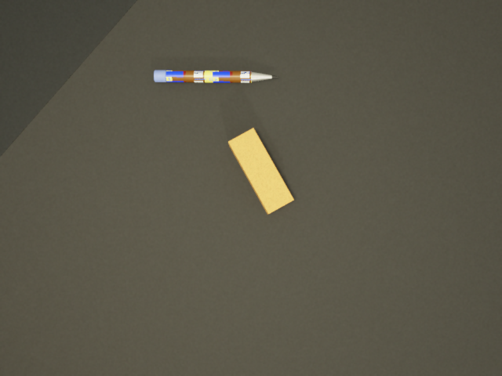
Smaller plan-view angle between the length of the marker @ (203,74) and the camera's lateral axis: 0°
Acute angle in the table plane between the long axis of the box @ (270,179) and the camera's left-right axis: 61°
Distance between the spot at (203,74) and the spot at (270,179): 15.0 cm
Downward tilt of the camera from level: 86°
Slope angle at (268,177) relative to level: 0°
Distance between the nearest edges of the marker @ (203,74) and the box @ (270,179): 6.0 cm
